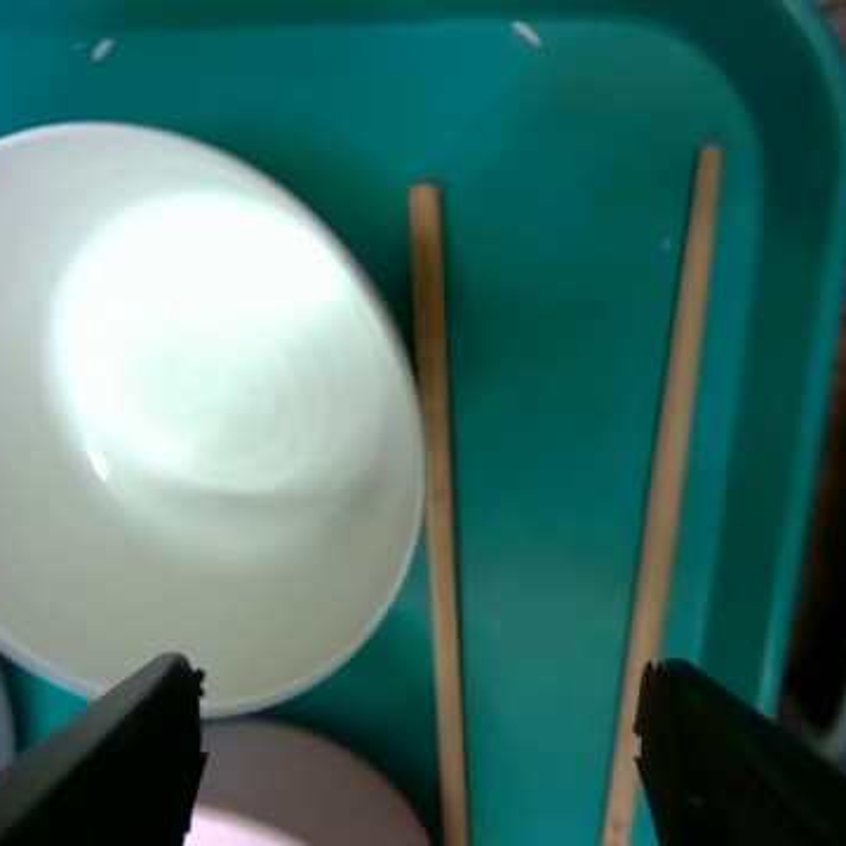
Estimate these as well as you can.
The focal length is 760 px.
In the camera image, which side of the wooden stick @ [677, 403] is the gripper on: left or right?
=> Left.
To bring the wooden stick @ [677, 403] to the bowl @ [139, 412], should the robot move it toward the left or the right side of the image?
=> Left.
